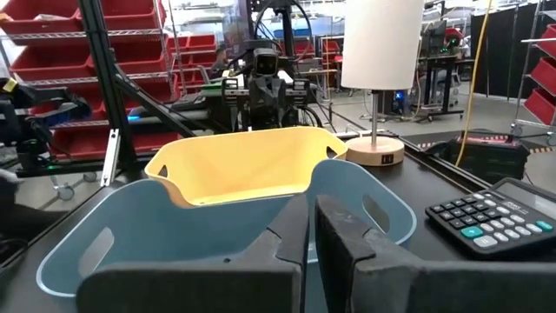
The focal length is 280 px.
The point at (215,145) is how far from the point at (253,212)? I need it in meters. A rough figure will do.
0.22 m or so.

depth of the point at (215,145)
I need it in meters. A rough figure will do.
About 0.54 m from the camera.

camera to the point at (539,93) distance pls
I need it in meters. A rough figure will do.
Its depth is about 4.21 m.

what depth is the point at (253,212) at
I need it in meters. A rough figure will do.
0.37 m from the camera.

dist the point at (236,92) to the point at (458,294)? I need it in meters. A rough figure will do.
Close to 0.61 m.

